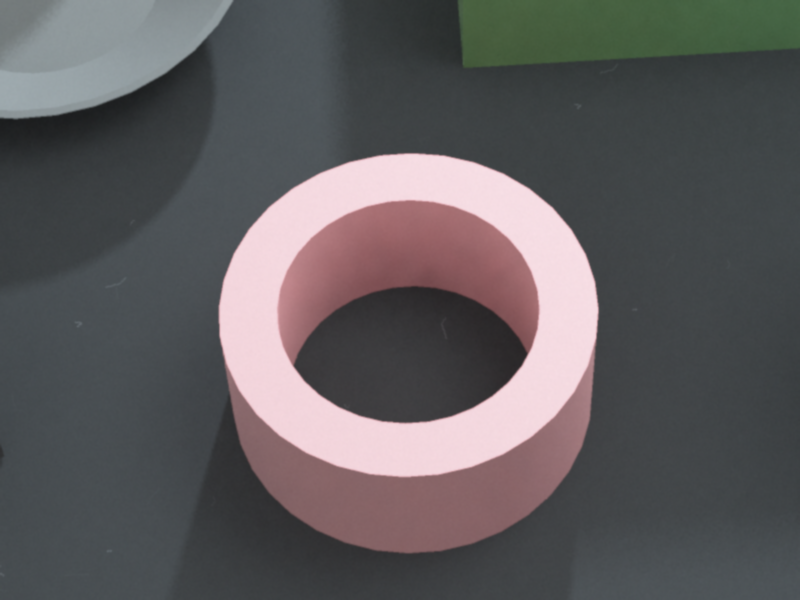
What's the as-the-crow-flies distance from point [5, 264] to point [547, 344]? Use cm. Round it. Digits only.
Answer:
19
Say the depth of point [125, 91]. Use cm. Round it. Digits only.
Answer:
78
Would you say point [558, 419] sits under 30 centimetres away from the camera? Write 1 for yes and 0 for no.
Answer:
0
